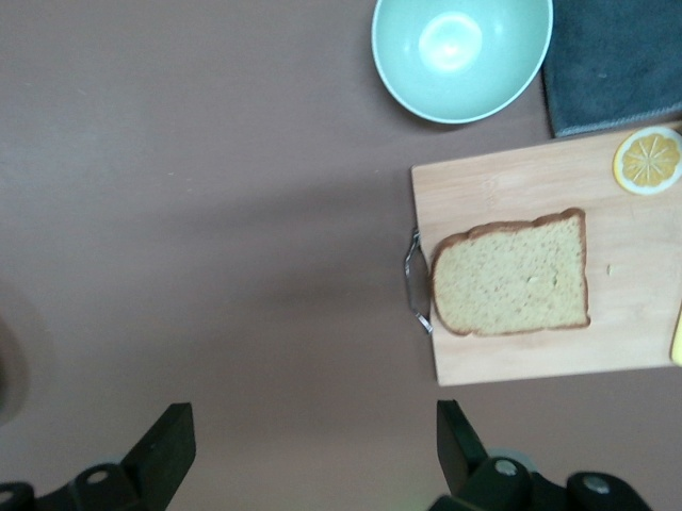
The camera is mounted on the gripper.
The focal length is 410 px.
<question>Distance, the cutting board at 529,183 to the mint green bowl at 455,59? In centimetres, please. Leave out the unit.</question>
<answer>12.9</answer>
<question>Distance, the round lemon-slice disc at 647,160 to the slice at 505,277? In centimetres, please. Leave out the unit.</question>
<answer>15.6</answer>
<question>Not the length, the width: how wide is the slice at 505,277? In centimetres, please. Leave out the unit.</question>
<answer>14.3</answer>
